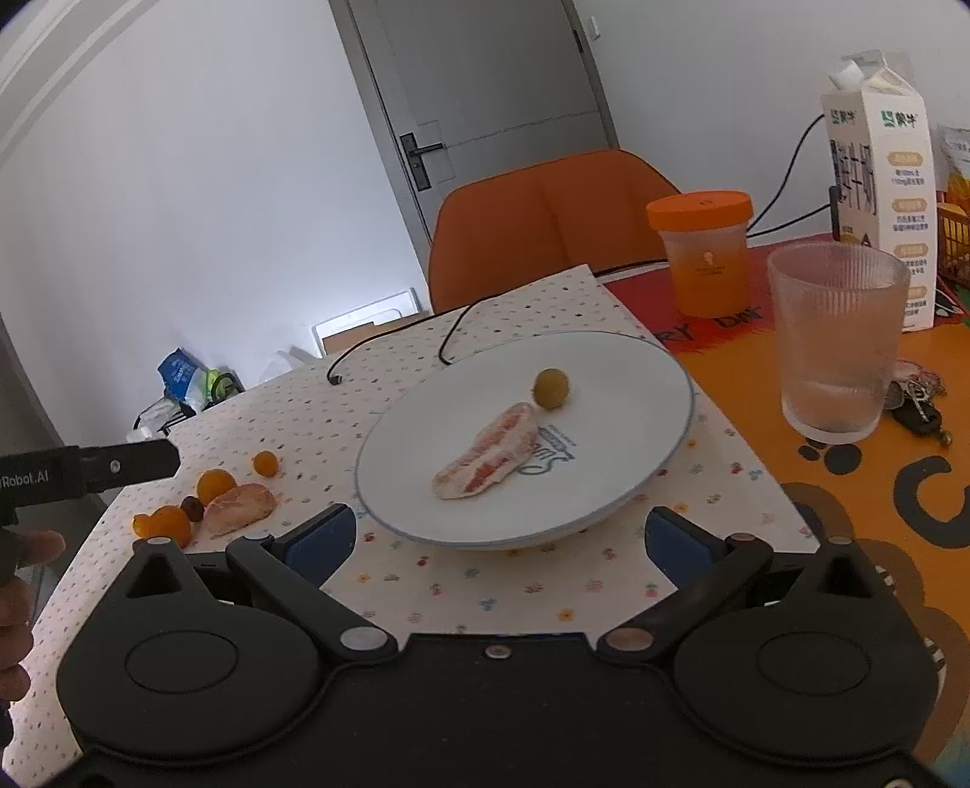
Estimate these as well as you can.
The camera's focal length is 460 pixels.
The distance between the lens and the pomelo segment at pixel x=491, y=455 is 0.266 meters.
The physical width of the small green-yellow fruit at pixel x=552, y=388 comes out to 0.027 meters.
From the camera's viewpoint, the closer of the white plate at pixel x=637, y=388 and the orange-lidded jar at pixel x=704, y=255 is the white plate.
